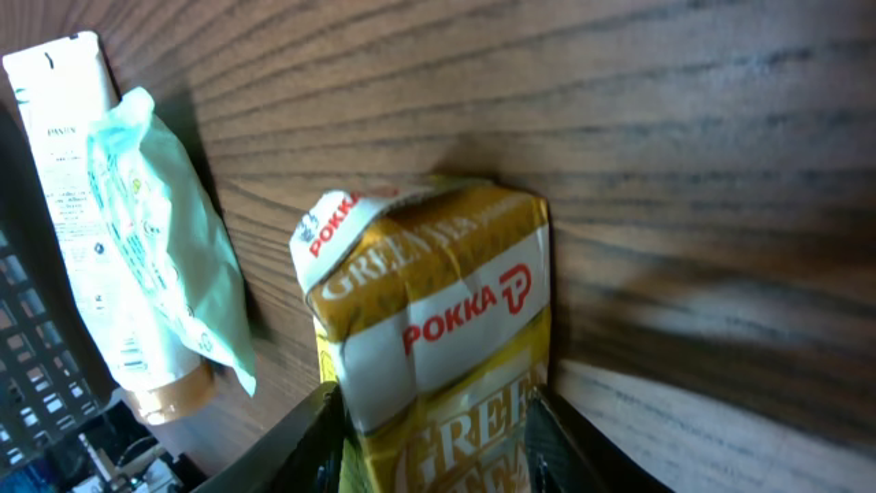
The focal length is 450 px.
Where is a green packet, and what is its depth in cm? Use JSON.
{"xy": [166, 226], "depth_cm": 17.8}
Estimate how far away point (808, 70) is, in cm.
6.0
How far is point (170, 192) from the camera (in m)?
0.174
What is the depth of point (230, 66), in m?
0.147
